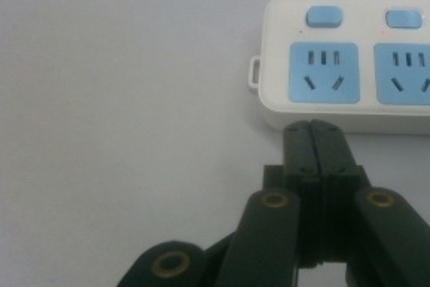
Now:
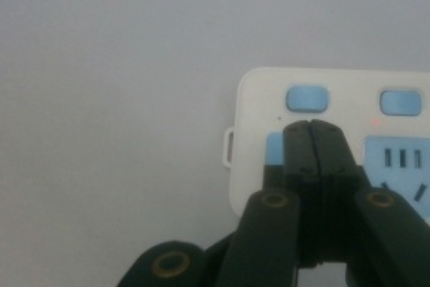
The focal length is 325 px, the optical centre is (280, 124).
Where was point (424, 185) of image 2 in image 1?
[429, 79]
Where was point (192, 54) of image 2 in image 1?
[220, 3]
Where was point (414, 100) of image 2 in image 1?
[415, 16]
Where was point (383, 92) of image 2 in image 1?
[388, 11]
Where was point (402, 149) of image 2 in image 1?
[407, 52]
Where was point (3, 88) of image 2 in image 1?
[54, 33]
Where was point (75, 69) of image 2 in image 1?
[117, 17]
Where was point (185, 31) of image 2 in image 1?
out of view
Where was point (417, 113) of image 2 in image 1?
[418, 26]
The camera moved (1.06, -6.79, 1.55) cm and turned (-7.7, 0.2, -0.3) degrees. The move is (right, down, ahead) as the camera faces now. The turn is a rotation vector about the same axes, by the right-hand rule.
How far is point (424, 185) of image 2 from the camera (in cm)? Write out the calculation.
In image 1: (429, 79)
Lens distortion: small
With the camera's turn undone = (429, 79) rotated by (7.7, -0.2, 0.3) degrees = (432, 34)
Shift in y = 34 − 185 = -151 px
Pixels from centre = 34 − 124 = -90 px
Depth = (focal length × move down − pixels from centre × move ahead) ÷ shift = (325 × (-6.79) − (-90) × 1.55) ÷ (-151) = (-2206.75 − (-139.5)) ÷ (-151) = -2067.25 ÷ (-151) = 13.7 cm
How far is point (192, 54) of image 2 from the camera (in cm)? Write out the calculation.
In image 1: (220, 3)
Lens distortion: small
With the camera's turn undone = (220, 3) rotated by (7.7, -0.2, 0.3) degrees = (216, -50)
Shift in y = -50 − 54 = -104 px
Pixels from centre = -50 − 124 = -174 px
Depth = (focal length × move down − pixels from centre × move ahead) ÷ shift = (325 × (-6.79) − (-174) × 1.55) ÷ (-104) = (-2206.75 − (-269.7)) ÷ (-104) = -1937.05 ÷ (-104) = 18.6 cm
